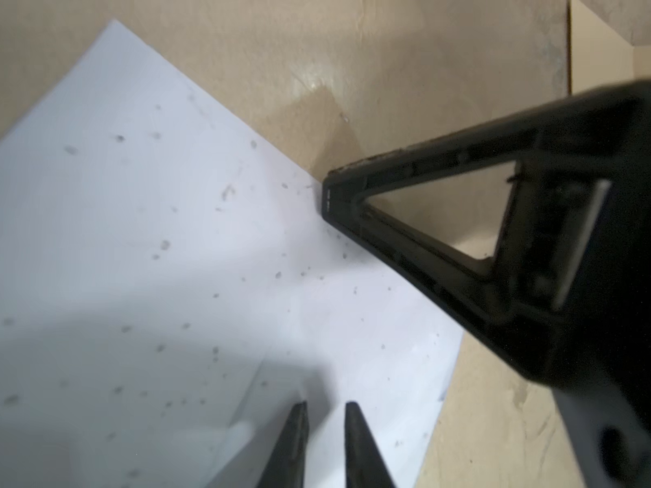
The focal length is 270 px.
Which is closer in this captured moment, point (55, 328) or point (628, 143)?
point (628, 143)

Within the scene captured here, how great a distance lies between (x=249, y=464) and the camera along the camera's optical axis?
97mm

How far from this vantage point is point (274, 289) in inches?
3.94

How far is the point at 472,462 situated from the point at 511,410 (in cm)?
3.8

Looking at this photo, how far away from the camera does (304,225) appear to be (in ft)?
0.345

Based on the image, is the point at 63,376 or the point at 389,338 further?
the point at 389,338

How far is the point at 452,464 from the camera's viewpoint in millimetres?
139

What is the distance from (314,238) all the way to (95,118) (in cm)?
7.5

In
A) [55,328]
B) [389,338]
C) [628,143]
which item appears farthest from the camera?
[389,338]

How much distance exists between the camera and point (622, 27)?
24.3 centimetres

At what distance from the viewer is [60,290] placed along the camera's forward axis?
7.5 centimetres

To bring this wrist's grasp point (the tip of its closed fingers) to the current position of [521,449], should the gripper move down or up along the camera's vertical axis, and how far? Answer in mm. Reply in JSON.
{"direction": "down", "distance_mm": 65}

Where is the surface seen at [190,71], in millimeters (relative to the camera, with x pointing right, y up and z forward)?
(-45, 53, 89)

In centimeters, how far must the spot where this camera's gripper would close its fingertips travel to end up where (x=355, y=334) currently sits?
2.6

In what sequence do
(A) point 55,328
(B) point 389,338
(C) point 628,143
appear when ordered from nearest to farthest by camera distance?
(C) point 628,143
(A) point 55,328
(B) point 389,338

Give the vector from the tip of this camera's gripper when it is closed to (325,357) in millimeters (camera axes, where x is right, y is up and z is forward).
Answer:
(0, 6, 13)

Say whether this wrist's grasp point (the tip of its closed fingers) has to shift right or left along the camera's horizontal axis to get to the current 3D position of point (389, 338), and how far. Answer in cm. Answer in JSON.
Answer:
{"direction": "right", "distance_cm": 2.9}

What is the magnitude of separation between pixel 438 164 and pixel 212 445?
0.108 m

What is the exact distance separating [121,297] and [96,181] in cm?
3.2

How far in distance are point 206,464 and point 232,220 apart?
75 millimetres

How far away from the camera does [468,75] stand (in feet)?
0.490

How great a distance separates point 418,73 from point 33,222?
0.157 meters

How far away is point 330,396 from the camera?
0.110 m

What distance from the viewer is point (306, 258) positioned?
0.105 meters

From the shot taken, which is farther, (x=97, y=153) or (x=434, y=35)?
(x=434, y=35)

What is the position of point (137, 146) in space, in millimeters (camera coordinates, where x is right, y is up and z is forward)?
(-57, 28, 82)

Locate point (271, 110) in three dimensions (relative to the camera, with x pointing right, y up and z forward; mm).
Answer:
(-20, 47, 100)
